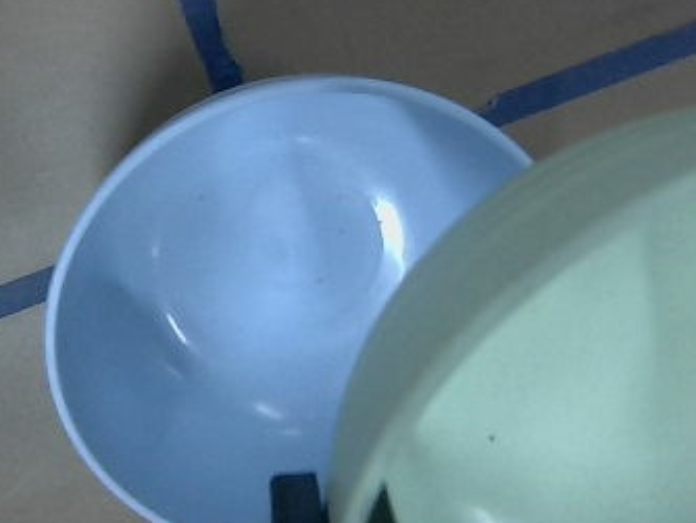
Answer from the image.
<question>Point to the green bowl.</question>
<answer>(669,378)</answer>
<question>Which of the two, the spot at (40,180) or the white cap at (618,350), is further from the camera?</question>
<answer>not in this picture</answer>
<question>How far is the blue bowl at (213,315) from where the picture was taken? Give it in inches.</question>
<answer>10.6</answer>
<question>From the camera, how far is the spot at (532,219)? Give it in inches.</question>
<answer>5.9</answer>
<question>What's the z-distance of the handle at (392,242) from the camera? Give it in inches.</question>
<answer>no handle visible</answer>
